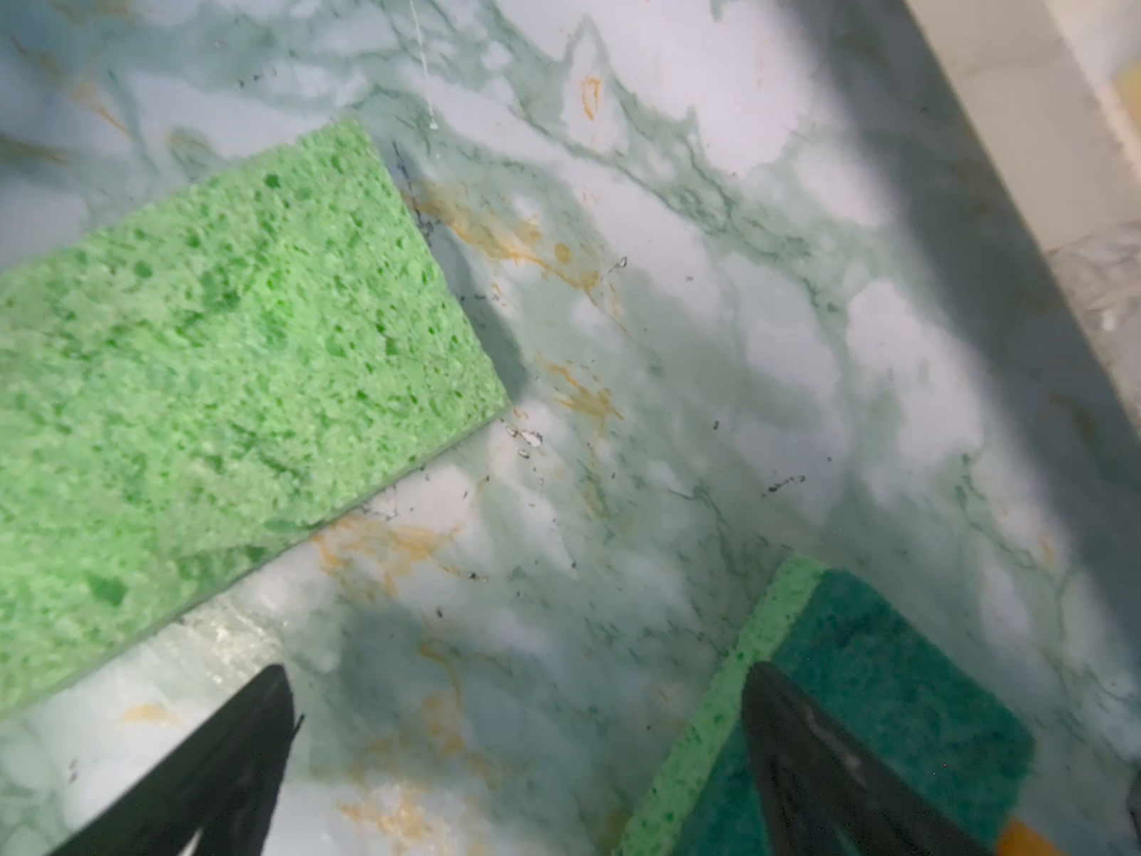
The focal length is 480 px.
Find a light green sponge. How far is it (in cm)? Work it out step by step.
Location: (149, 414)
Edges: (61, 250), (240, 576)
Size in the image = √((240 - 61)² + (576 - 250)²) = 372 px
Real size ≈ 6.9 cm
Depth = focal length × real size / size in the image = 480 × 6.9 / 372 = 8.9 cm
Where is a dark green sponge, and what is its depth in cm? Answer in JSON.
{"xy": [868, 689], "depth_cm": 11.1}
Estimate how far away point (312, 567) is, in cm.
11.5
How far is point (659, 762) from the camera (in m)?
0.123
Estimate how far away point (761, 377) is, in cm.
13.9
